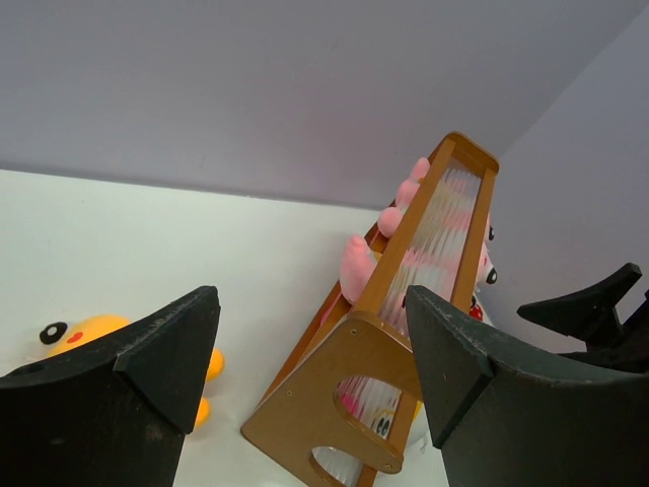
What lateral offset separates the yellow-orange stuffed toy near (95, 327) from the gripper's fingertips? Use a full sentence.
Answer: The left-right offset of the yellow-orange stuffed toy near (95, 327) with respect to the end effector is 0.246 metres to the left.
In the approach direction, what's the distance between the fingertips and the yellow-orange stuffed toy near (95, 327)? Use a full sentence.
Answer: The remaining forward travel before the fingers are even with the yellow-orange stuffed toy near (95, 327) is 0.123 metres.
